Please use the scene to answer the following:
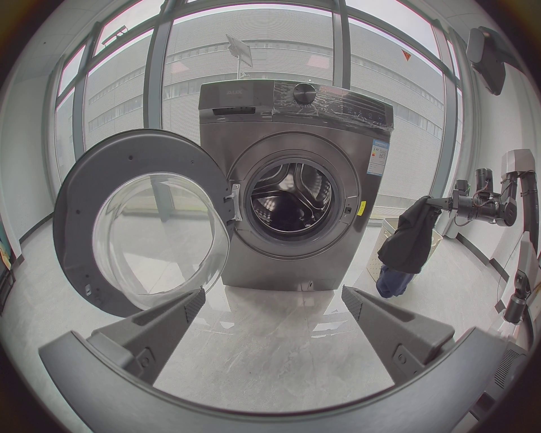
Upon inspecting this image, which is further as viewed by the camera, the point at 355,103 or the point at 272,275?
the point at 272,275

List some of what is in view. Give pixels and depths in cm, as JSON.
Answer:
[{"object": "blue garment", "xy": [394, 282], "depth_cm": 54.4}]

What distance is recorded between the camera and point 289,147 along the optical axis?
393 mm

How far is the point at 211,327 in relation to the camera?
19.70 inches

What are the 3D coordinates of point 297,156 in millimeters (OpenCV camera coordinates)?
(79, -172, 402)

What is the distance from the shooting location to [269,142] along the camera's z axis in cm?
38.7

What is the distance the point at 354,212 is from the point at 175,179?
1.765 ft

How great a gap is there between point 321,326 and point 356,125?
0.765 m

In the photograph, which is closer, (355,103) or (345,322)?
(355,103)

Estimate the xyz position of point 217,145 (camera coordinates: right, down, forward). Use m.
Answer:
(-0.154, -0.209, 0.390)

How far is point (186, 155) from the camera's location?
10.67 inches

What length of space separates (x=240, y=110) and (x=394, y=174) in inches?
62.00

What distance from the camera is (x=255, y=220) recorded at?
0.512 meters

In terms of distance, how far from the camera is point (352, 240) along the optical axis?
0.526m

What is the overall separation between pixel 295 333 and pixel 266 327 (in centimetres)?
12.5

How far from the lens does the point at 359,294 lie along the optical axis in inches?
3.12

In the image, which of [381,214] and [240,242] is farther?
[381,214]

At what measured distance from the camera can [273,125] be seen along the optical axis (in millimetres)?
360
